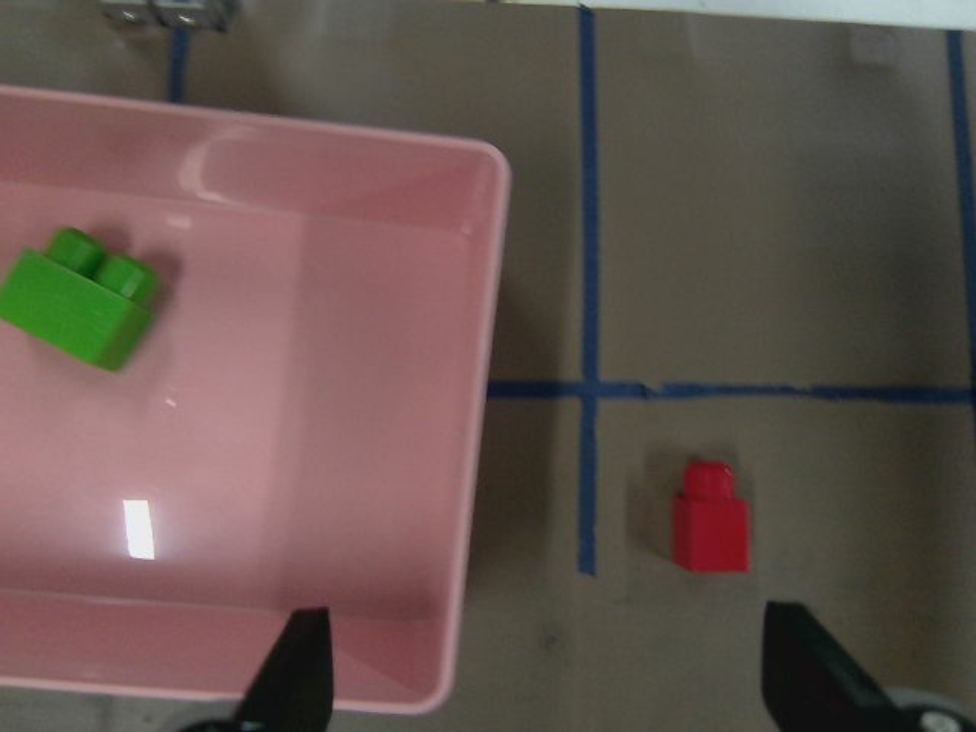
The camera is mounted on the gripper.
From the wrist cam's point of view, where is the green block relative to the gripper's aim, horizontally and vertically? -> left 20.8 cm; up 7.5 cm
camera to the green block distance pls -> 33.1 cm
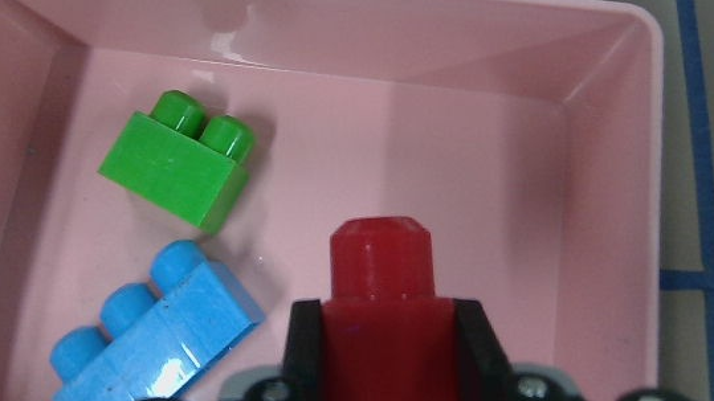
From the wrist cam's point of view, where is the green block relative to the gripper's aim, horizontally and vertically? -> left 8.8 cm; up 1.3 cm
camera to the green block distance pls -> 31.7 cm
